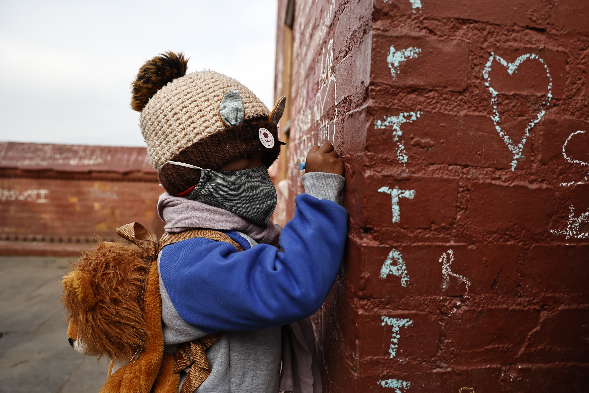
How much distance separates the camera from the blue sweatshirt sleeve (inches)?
approx. 19.2 inches
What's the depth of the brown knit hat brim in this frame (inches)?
approx. 22.5 inches
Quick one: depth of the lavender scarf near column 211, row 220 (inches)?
approx. 22.3 inches
